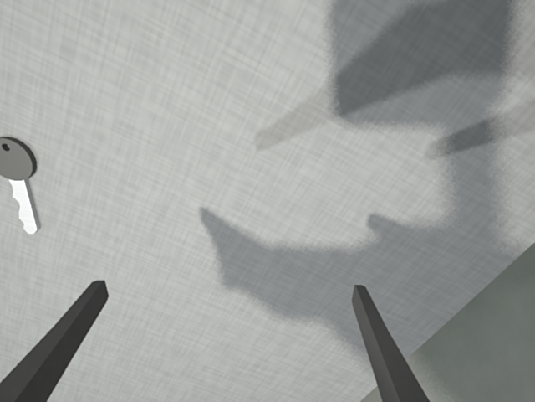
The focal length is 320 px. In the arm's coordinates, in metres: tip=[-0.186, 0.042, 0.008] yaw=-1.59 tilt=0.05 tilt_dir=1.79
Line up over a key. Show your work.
Key: at (17, 174)
Where the gripper would land: (252, 189)
Offset right in the picture: about -0.122 m
Offset up in the picture: about 0.005 m
Picture right, in the arm's axes = (cos(yaw), sin(yaw)) = (cos(-1.59), sin(-1.59)) = (-0.019, -1.000)
Picture up, in the arm's axes = (-sin(yaw), cos(yaw)) = (1.000, -0.019)
Move = offset right * picture right + offset up * picture up = -0.122 * (-0.019, -1.000) + 0.005 * (1.000, -0.019) = (0.007, 0.122) m
Goal = tip + move = (-0.186, 0.042) + (0.007, 0.122) = (-0.179, 0.164) m
Distance to move = sqrt(0.007^2 + 0.122^2) = 0.122 m
Lined up before the move (within 0.02 m)? 0.122 >= 0.02, so no
